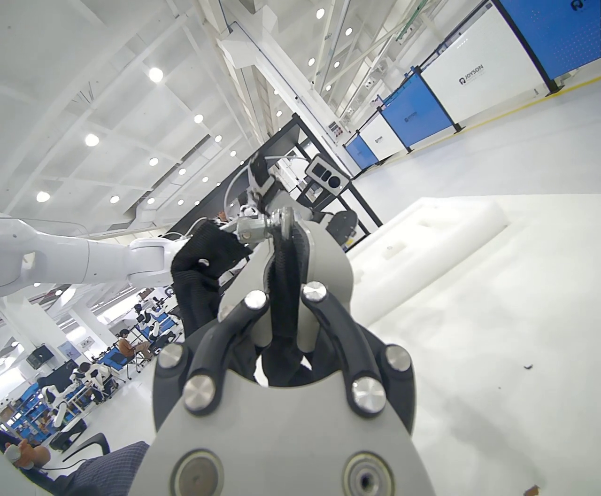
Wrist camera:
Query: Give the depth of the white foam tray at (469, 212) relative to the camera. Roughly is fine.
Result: About 1 ft.
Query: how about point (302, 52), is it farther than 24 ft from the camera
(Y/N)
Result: N.
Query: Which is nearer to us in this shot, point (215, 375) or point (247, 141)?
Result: Point (215, 375).
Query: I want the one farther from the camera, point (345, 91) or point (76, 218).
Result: Point (345, 91).
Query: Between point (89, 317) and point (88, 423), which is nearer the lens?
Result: Point (88, 423).
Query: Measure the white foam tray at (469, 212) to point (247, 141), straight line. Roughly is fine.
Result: About 23 ft.
